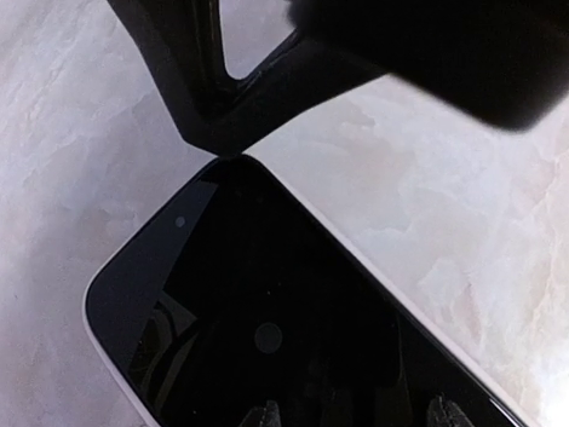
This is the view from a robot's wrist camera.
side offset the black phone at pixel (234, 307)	left: 3 cm
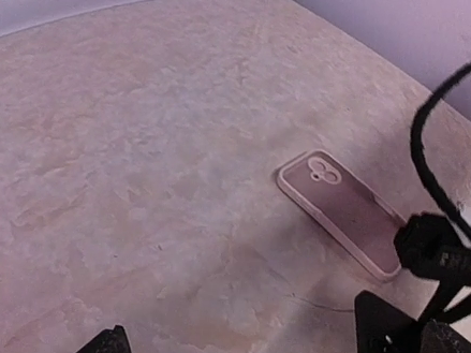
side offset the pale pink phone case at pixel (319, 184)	right: 5 cm
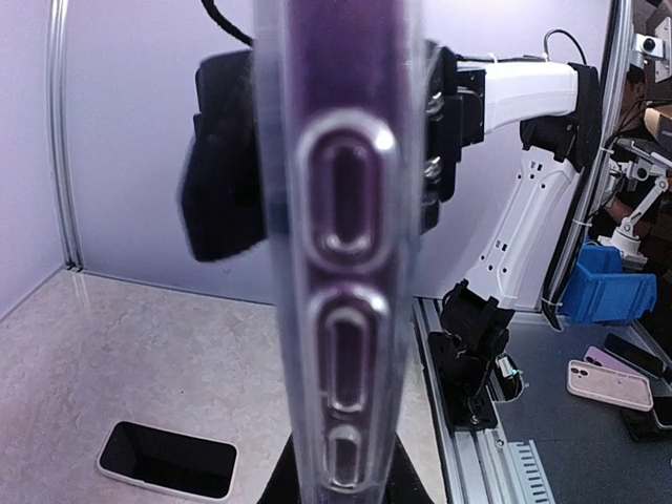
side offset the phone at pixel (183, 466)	left: 16 cm
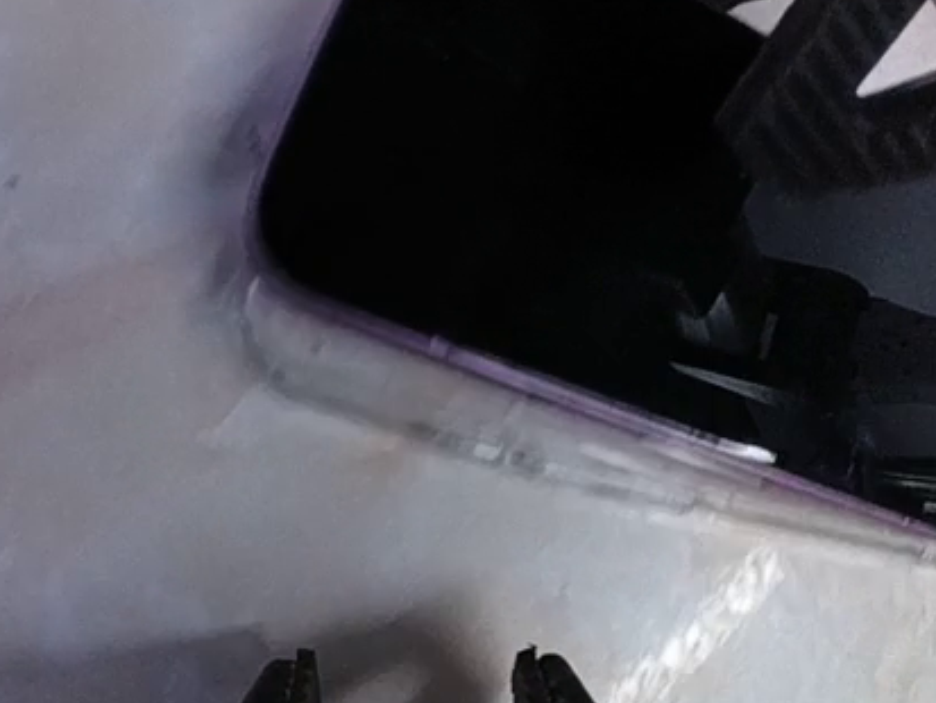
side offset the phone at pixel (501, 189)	right: 1 cm
